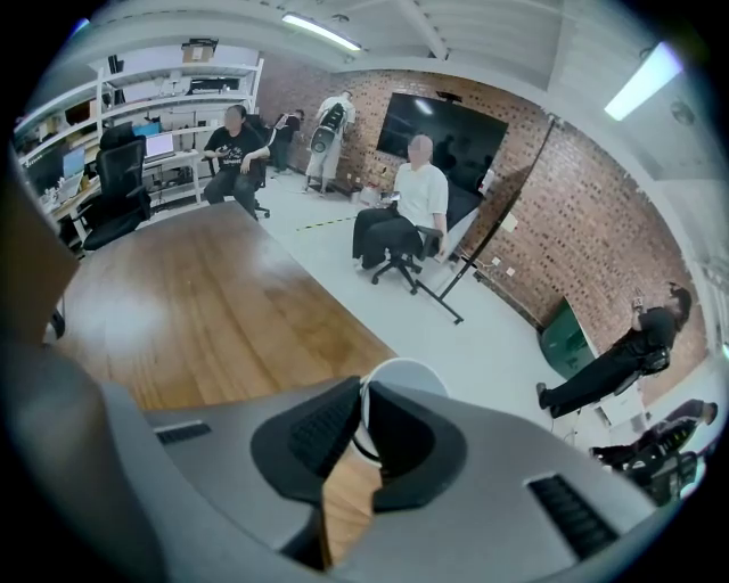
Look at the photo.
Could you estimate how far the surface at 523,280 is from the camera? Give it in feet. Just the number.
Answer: 5.8
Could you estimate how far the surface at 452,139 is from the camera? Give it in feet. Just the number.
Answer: 3.8
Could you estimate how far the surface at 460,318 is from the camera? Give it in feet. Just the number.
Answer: 4.5
